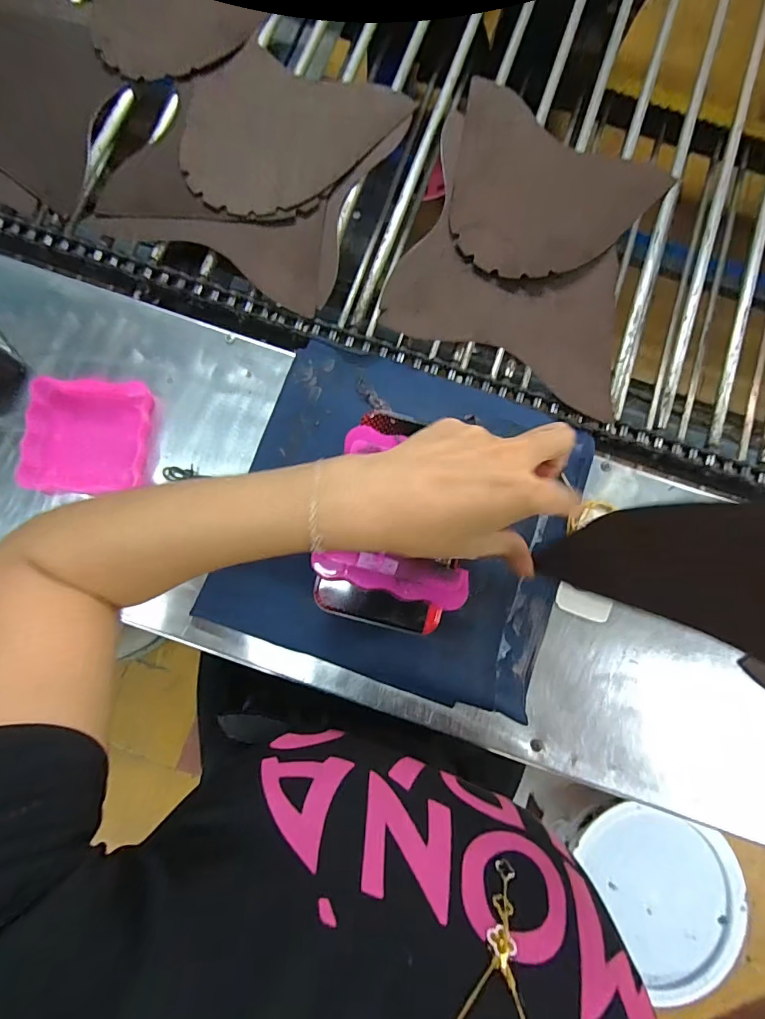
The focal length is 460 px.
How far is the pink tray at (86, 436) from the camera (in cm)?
44.1
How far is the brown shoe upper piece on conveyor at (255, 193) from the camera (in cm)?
51.8
